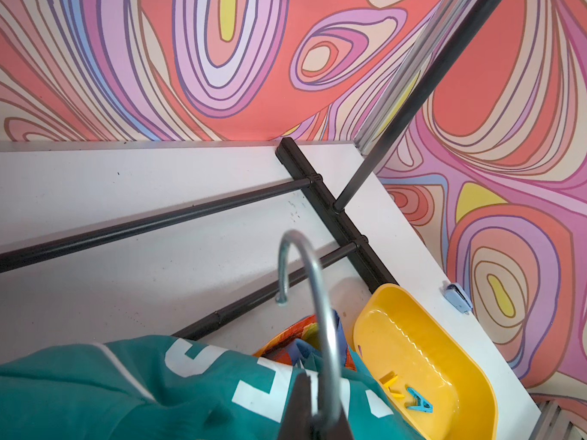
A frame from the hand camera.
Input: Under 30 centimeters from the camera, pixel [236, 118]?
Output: No
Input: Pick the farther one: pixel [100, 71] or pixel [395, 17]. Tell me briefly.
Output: pixel [395, 17]
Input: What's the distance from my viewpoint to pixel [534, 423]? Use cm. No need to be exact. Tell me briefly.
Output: The camera is 50 centimeters from pixel [534, 423].
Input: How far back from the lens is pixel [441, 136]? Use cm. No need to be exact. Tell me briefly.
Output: Roughly 68 centimeters from the viewpoint.
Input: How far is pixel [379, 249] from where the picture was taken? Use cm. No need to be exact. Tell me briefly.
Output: Close to 61 centimeters.
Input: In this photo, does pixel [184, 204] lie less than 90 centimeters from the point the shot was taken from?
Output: Yes
